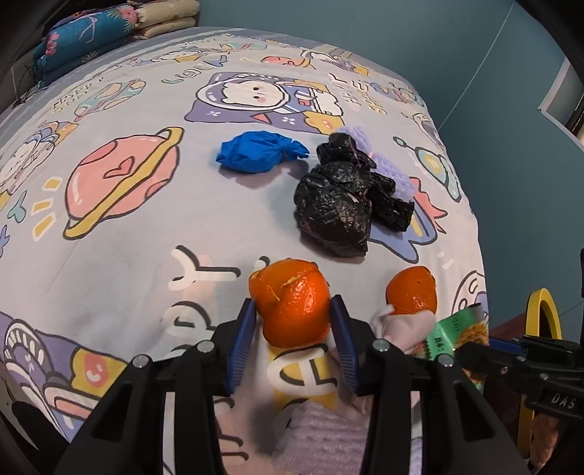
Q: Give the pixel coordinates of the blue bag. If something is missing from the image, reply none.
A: column 255, row 151
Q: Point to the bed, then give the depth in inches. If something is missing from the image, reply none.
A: column 120, row 234, 6 inches
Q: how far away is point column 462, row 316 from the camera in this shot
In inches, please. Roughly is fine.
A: 4
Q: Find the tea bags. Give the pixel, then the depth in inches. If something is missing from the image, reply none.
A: none
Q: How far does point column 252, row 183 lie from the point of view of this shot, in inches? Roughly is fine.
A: 8
